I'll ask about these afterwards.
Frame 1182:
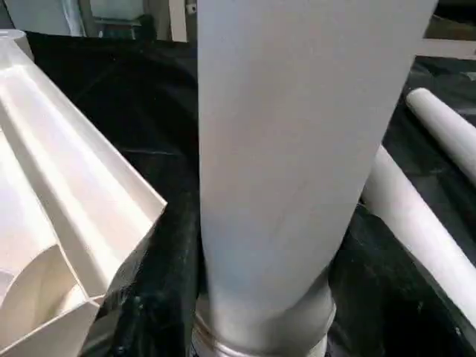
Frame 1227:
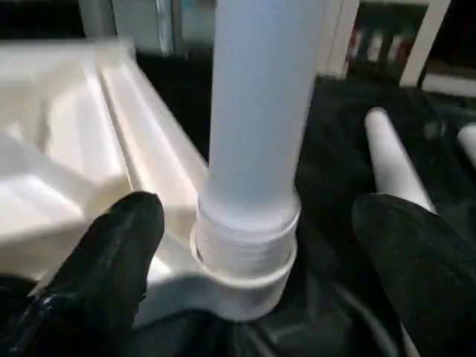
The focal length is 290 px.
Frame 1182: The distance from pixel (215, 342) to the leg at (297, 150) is 6.6 centimetres.
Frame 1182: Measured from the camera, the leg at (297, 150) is 5.0 centimetres away.
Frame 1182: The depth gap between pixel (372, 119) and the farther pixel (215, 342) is 3.8 centimetres.
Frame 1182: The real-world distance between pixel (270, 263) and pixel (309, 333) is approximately 3.6 centimetres.
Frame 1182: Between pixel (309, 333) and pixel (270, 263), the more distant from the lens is pixel (309, 333).
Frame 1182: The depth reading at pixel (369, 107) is 4.7 centimetres.
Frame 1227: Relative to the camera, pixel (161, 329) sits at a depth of 12.2 centimetres.
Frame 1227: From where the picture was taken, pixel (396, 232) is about 8.1 centimetres away.
